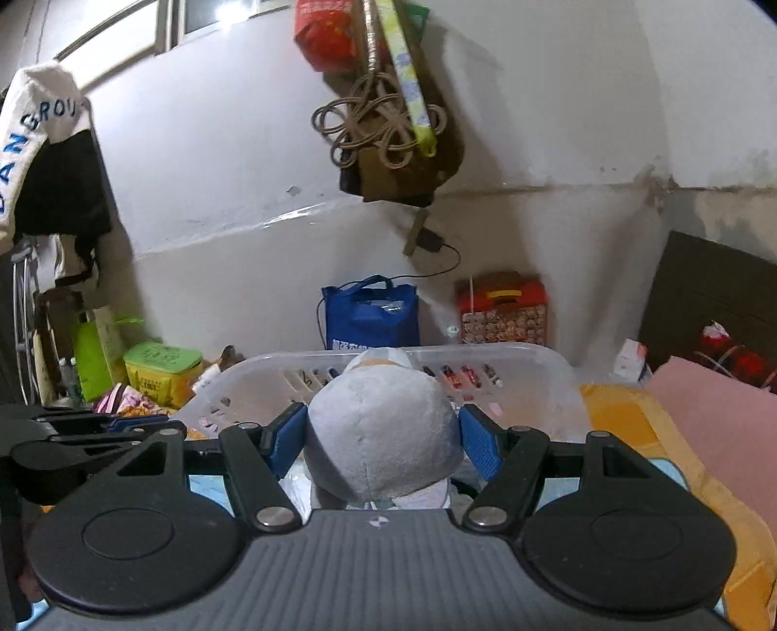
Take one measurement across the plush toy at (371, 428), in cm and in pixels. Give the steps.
Physical size: about 5.2 cm
Edges: (308, 428), (459, 428)
Apparent size = 459 - 308 = 151 px
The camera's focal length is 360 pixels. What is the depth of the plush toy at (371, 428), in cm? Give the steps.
Depth = focal length * physical size / apparent size = 360 * 5.2 / 151 = 12.4 cm
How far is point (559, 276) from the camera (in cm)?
100.0
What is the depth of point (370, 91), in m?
0.650
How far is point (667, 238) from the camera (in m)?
0.921
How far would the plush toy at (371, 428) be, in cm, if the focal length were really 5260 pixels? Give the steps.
Depth = focal length * physical size / apparent size = 5260 * 5.2 / 151 = 181.1 cm
